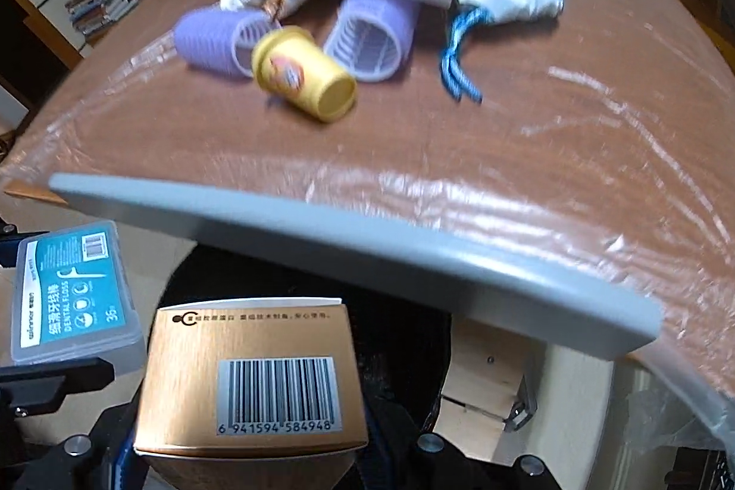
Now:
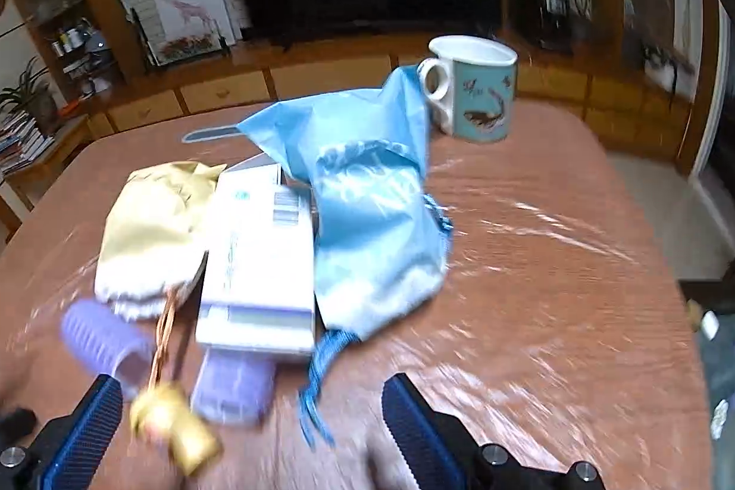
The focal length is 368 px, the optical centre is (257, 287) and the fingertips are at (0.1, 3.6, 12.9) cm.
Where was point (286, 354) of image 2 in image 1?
out of view
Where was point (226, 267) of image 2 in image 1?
out of view
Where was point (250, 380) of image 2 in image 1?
[393, 16]
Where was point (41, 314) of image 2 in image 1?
[143, 58]
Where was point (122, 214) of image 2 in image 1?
out of view
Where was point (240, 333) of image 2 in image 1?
out of view
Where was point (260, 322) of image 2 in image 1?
out of view
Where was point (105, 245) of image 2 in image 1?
out of view
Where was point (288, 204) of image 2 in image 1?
out of view
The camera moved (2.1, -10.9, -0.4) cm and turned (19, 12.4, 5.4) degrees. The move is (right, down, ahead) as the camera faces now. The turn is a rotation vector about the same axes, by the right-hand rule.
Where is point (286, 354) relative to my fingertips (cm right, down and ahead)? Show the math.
Match in image 1: out of view, so can't triangulate
Depth ≈ 13.9 cm
Right of the camera = (x − centre x) × depth / focal length = (286 − 257) × 13.9 / 368 = 1.1 cm
Down from the camera = (y − centre y) × depth / focal length = (354 − 287) × 13.9 / 368 = 2.5 cm
Offset = (right, down, depth) − fingertips = (1.1, 2.5, 13.9) − (0.1, 3.6, 12.9) = (1.0, -1.1, 1.0) cm
Between the fingers? maybe
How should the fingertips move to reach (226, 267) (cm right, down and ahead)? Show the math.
Match in image 1: out of view, so can't triangulate
Depth ≈ 14.5 cm
Right of the camera = (x − centre x) × depth / focal length = (226 − 257) × 14.5 / 368 = -1.2 cm
Down from the camera = (y − centre y) × depth / focal length = (267 − 287) × 14.5 / 368 = -0.8 cm
Offset = (right, down, depth) − fingertips = (-1.2, -0.8, 14.5) − (0.1, 3.6, 12.9) = (-1.3, -4.4, 1.6) cm
Between the fingers? no
